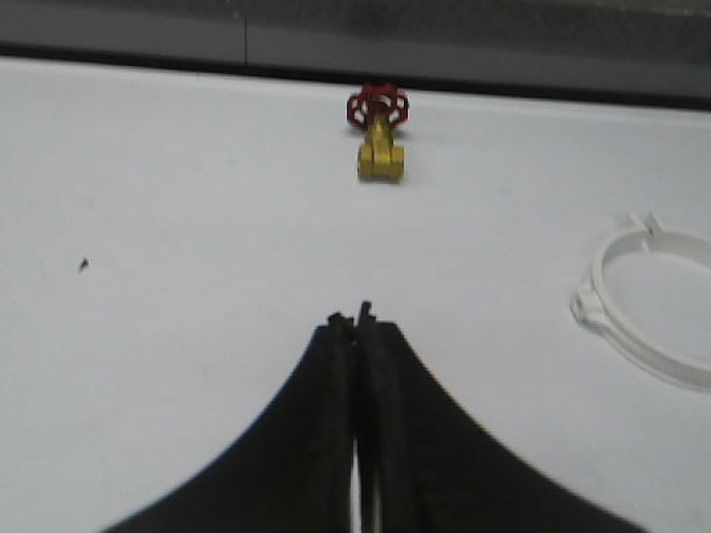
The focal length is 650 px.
Work out how far the spot at pixel <618, 168> is from the camera's viewpoint. Measure in meters. Digits only.
0.543

Of the spot at pixel <7, 82> and the spot at pixel <477, 380>, which lies nearer to the camera?
spot at pixel <477, 380>

How far is the spot at pixel <615, 351> from where the picture was taken, in meters? Digits only.
0.412

How much farther from the camera is the spot at pixel <493, 222> than the spot at pixel <127, 353>, in meters? Digits only.
0.109

How far is the spot at pixel <477, 380> located from the spot at pixel <499, 310>, in meters? Digits only.
0.058

